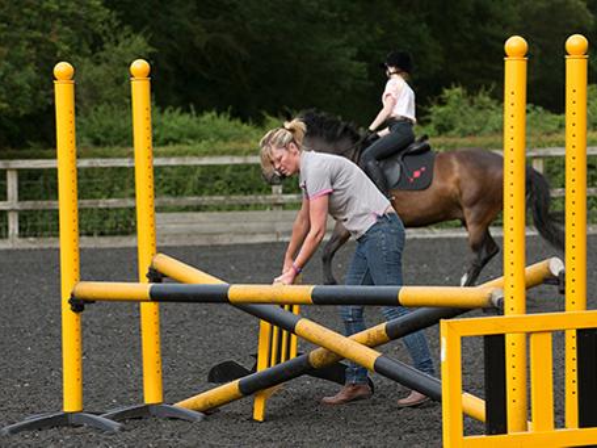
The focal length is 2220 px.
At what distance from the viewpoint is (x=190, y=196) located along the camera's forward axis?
32648mm

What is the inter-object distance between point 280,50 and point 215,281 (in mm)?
48091

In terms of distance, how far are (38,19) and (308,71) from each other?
21651 millimetres

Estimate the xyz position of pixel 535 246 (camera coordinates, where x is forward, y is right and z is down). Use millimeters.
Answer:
(28685, 3068, 288)

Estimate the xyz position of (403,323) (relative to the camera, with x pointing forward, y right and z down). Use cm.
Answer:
(1072, 51, 48)

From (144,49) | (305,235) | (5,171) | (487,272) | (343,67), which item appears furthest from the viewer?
(343,67)

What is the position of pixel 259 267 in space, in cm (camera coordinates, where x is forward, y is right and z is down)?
(2542, -45, 49)

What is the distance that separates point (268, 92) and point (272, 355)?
49213 millimetres

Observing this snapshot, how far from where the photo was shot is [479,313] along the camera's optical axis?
18.2 meters

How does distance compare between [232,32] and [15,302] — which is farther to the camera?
[232,32]

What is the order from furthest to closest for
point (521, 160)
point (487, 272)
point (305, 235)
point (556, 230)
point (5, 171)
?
1. point (5, 171)
2. point (487, 272)
3. point (556, 230)
4. point (305, 235)
5. point (521, 160)

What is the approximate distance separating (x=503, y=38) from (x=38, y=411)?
55.3 m

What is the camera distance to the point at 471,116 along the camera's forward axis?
3658cm

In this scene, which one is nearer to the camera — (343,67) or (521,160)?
(521,160)

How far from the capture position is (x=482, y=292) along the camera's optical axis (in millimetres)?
9723

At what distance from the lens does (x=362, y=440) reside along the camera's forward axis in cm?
1092

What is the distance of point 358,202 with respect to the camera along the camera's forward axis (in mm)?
11953

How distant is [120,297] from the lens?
37.2ft

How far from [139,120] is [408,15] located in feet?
174

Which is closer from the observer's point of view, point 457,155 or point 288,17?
point 457,155

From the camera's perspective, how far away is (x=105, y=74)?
1707 inches

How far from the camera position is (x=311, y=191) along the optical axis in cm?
1148

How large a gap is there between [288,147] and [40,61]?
28027 millimetres
